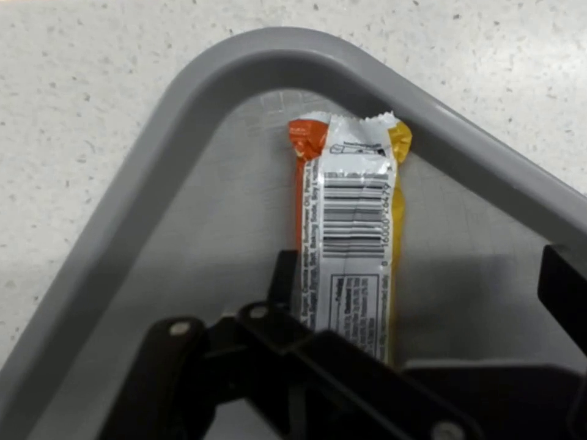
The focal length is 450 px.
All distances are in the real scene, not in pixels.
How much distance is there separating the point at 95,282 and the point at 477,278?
16.2 cm

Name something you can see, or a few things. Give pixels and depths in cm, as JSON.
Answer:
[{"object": "snack bar", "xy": [350, 226], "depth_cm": 16.3}]

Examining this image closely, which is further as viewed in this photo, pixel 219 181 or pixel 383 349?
pixel 219 181

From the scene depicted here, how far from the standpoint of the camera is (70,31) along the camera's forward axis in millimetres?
202

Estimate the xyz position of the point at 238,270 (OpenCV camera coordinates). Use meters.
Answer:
(-0.024, 0.022, 0.199)

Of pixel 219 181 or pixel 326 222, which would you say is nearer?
pixel 326 222

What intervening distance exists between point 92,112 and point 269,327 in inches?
5.72

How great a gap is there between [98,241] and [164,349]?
102mm

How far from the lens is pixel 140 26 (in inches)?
7.77

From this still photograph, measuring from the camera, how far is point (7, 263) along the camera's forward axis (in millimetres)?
216

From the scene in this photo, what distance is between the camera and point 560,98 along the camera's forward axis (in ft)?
0.575

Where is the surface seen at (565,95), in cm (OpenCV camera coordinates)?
(11.3, -5.2, 17.5)

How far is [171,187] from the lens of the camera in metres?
0.195

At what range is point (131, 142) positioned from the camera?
0.202 m

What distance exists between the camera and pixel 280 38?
0.172 meters

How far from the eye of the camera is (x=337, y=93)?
18.1 cm

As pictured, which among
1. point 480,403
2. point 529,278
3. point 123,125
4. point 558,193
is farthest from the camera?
point 123,125

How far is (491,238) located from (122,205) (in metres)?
0.153
